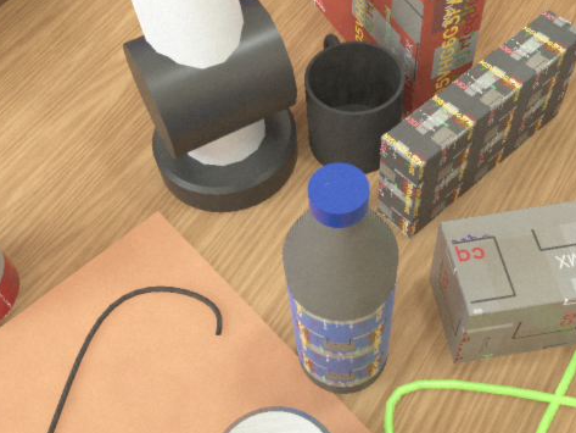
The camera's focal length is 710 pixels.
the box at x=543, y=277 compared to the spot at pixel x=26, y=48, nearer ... The box at x=543, y=277
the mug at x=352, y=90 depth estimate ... 624 mm
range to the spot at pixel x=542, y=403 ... 490 mm
